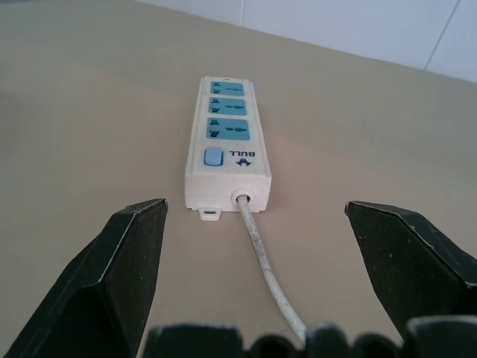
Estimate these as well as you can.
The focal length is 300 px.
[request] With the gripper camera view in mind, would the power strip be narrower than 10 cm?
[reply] yep
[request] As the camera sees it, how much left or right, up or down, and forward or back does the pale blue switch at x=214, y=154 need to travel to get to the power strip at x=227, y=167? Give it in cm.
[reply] 1 cm to the right, 1 cm down and 0 cm back
